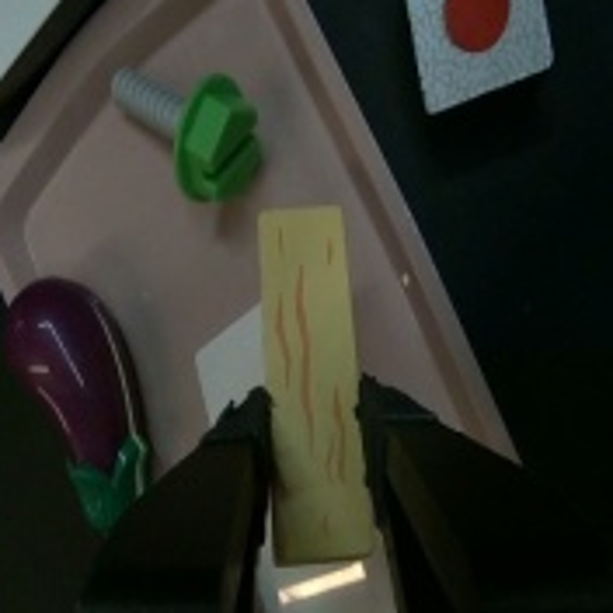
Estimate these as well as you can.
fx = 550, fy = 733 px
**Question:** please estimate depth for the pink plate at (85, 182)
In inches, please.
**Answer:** 8.9

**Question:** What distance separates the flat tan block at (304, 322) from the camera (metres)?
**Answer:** 0.138

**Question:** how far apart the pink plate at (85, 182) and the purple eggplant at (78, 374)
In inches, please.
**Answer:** 2.6

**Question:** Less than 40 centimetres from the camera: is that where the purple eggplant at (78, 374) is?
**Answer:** Yes.

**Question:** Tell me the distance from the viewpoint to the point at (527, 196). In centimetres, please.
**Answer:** 18.4

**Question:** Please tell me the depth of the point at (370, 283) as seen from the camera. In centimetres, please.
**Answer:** 19.6

